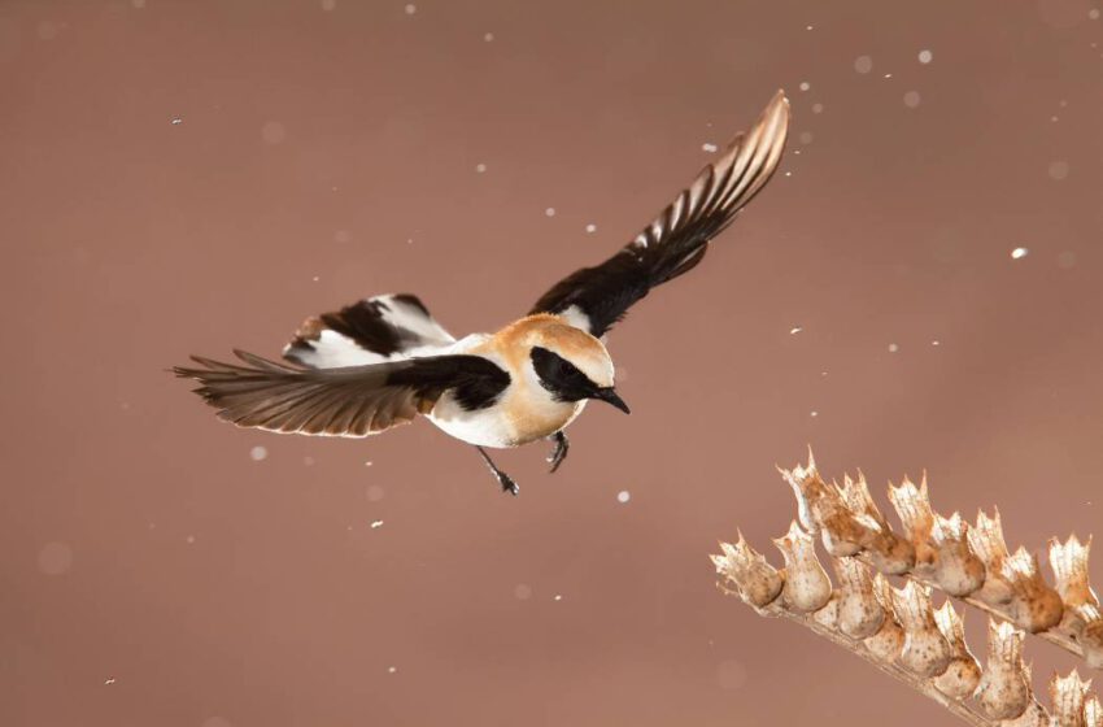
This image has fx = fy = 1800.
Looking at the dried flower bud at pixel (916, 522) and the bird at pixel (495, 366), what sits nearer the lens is the dried flower bud.
